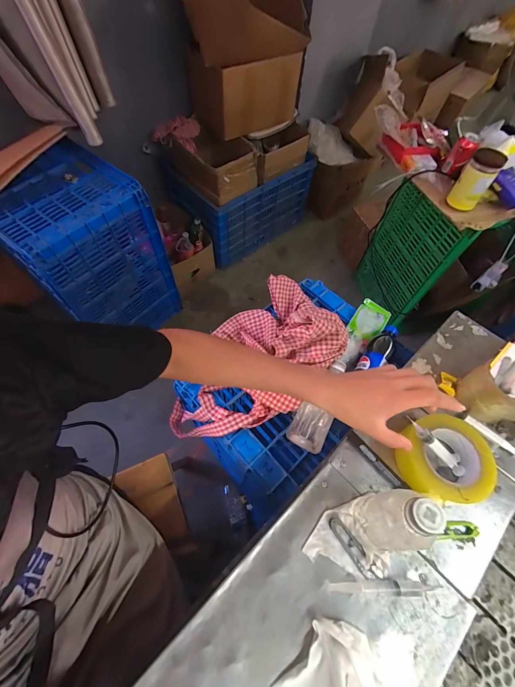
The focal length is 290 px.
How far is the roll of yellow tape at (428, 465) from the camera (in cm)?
43.5
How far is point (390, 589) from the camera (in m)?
0.370
